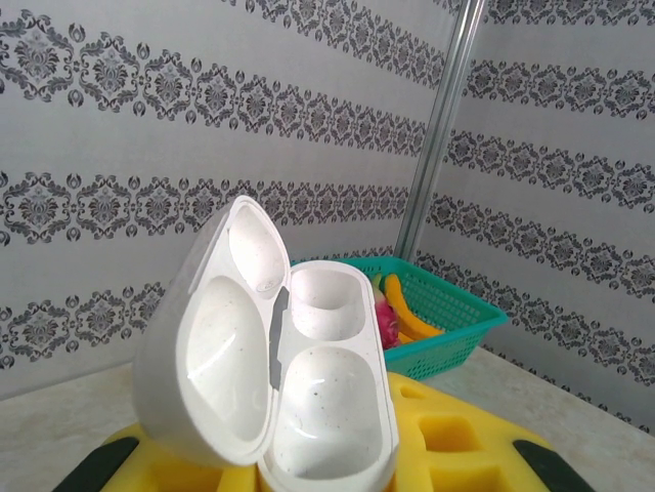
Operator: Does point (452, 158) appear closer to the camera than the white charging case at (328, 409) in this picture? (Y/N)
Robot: N.
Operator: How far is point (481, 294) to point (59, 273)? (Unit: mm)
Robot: About 729mm.
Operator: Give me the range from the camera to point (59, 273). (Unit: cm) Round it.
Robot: About 42cm.
